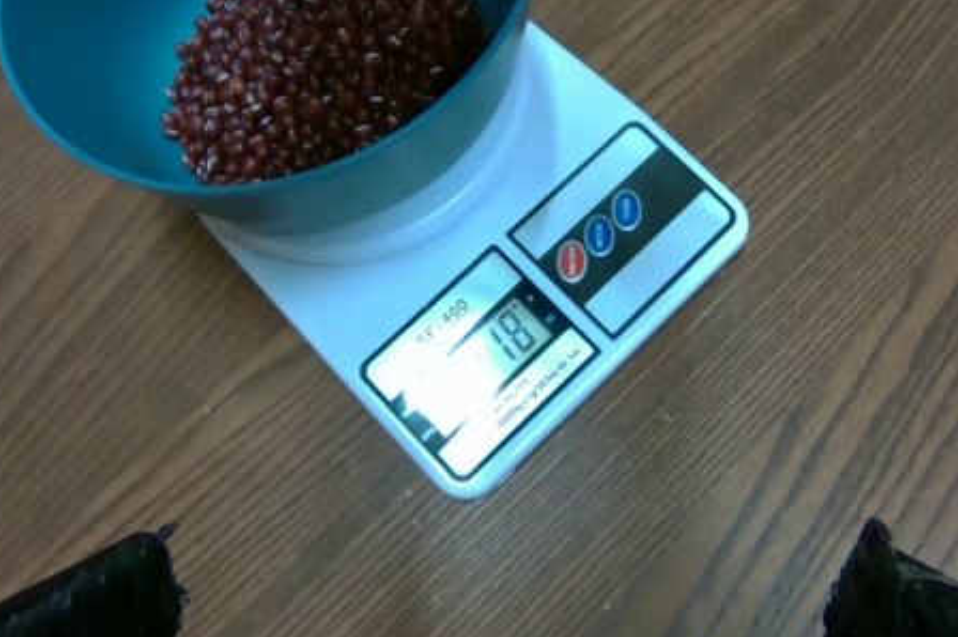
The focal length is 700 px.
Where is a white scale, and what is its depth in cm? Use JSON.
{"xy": [475, 304], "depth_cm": 25.2}
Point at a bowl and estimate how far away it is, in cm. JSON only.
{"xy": [99, 3], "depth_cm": 23.8}
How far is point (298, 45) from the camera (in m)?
0.249
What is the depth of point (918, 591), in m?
0.080
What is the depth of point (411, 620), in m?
0.240
